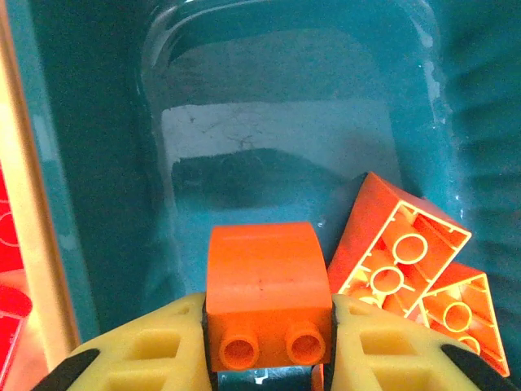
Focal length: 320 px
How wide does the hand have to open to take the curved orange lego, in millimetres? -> 31 mm.
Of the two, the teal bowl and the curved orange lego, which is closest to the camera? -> The curved orange lego.
